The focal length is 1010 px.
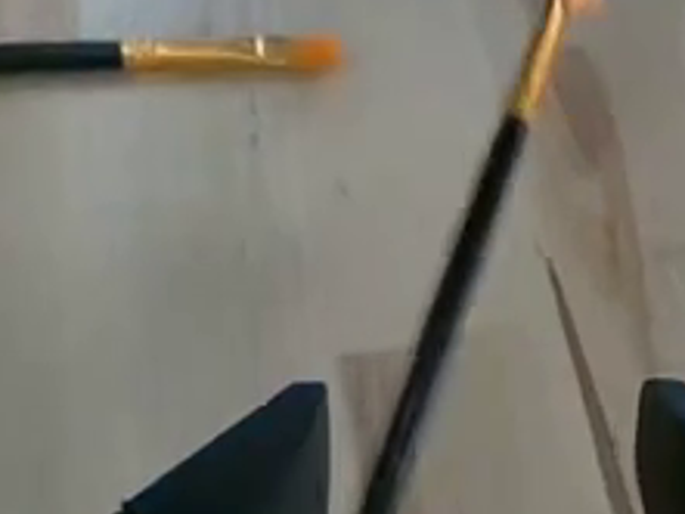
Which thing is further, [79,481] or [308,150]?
[308,150]

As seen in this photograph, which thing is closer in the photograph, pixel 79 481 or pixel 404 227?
pixel 79 481

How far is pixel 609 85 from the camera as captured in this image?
0.216 m

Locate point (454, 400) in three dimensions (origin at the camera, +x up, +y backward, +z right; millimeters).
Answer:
(-26, -184, 21)

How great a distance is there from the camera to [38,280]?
0.193 meters

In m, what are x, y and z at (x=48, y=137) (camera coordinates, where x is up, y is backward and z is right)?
(0.024, -0.207, -0.059)

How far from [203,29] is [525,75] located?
7.0cm

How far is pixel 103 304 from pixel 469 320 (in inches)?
2.71

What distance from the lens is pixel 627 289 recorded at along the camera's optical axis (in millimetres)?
195

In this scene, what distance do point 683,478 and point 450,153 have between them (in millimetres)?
119

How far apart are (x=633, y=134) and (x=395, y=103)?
0.051 metres

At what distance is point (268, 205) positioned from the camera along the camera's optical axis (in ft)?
0.661

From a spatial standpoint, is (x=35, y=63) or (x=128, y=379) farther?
(x=35, y=63)

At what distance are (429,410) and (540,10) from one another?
9.7 centimetres

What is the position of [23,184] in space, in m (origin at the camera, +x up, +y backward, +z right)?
(0.014, -0.202, -0.062)

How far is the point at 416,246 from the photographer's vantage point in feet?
0.650

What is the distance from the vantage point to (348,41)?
22.0cm

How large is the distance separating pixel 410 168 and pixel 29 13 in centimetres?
8.9

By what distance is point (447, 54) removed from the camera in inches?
8.61

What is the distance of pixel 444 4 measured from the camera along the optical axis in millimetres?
225

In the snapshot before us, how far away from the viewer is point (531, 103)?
21.2 cm
